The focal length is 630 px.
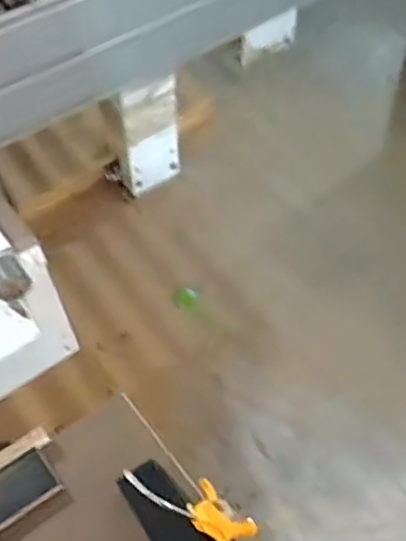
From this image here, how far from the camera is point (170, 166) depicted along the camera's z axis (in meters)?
2.012

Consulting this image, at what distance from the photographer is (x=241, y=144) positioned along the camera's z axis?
2.354 metres

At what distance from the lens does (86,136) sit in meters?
2.008

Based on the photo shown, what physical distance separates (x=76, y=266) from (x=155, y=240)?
30.3 centimetres

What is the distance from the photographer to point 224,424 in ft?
5.481

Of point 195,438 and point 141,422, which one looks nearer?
point 141,422

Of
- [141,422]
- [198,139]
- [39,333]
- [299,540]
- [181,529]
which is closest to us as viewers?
[181,529]

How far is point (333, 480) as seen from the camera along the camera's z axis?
1.622 metres

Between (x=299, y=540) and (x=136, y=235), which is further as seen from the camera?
(x=136, y=235)

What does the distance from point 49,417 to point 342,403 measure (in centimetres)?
80.4

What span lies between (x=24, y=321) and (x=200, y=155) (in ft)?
4.130

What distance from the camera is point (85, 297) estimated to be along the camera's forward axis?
75.09 inches

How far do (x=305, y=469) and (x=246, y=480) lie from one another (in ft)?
0.525

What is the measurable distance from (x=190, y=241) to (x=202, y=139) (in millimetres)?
361

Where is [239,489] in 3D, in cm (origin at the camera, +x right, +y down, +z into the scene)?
(9.6, 58.3, 162.6)

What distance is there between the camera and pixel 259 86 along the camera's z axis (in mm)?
2222

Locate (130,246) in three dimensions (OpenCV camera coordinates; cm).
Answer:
(-23.6, -7.4, 210.8)

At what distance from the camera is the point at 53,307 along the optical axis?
1.171 metres

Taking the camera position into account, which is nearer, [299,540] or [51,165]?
[299,540]

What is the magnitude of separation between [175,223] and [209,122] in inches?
14.66

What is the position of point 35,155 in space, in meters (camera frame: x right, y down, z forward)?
(-0.517, -0.351, 2.050)

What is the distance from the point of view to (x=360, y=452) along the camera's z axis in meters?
1.619

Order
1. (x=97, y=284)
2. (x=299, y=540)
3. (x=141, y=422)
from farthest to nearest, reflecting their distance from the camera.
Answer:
1. (x=97, y=284)
2. (x=299, y=540)
3. (x=141, y=422)
